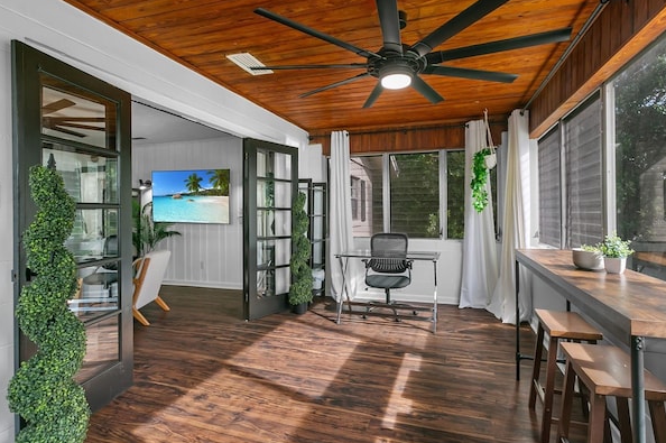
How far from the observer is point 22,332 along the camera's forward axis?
183 centimetres

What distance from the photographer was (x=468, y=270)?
15.8 feet

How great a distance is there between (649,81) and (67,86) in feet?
10.9

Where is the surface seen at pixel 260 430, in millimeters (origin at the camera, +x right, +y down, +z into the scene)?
(-428, 1233, 2160)

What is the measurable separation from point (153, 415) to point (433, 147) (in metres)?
4.40

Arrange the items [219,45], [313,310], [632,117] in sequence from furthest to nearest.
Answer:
[313,310] > [219,45] > [632,117]

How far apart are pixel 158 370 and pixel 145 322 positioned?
4.52 ft

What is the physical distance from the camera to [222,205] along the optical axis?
6.14 m

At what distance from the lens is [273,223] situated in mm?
4659

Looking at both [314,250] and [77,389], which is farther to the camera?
[314,250]

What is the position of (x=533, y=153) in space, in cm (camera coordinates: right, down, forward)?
(237, -81, 430)

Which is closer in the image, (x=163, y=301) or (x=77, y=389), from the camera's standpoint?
(x=77, y=389)

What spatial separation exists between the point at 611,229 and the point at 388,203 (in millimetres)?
3163

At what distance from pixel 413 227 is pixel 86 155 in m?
4.09

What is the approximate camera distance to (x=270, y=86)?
3695 millimetres

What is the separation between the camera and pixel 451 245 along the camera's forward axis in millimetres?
5089

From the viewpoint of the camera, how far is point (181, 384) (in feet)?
9.09

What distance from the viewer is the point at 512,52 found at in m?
2.85

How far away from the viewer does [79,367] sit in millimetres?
1810

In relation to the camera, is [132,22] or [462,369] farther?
[462,369]

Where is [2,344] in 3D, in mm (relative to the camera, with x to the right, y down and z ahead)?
(-1684, 629, 1866)

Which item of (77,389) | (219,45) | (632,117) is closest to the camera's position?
(77,389)

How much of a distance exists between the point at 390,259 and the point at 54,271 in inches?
133
